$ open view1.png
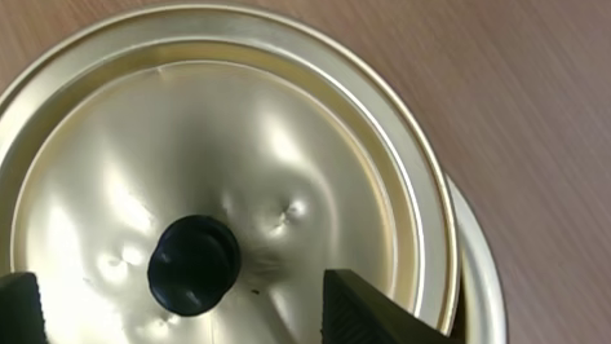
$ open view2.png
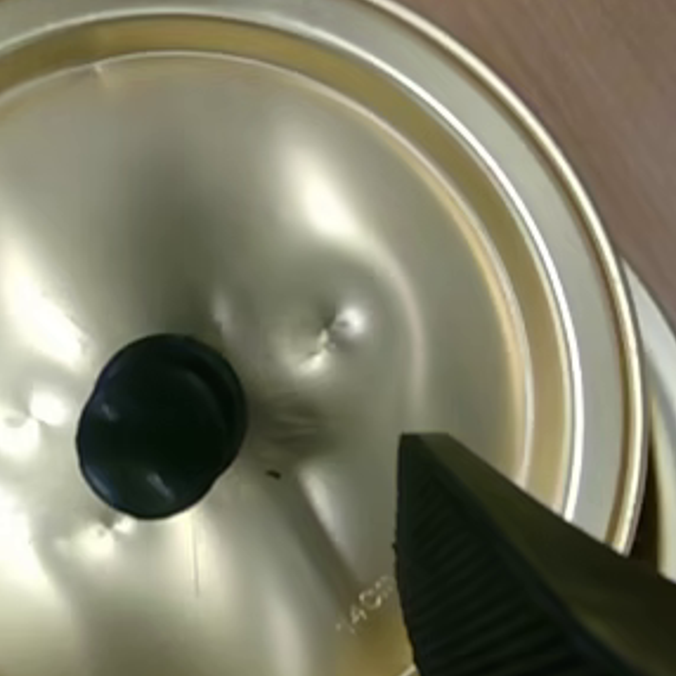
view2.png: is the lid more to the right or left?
Left
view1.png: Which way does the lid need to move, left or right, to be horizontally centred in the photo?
Right
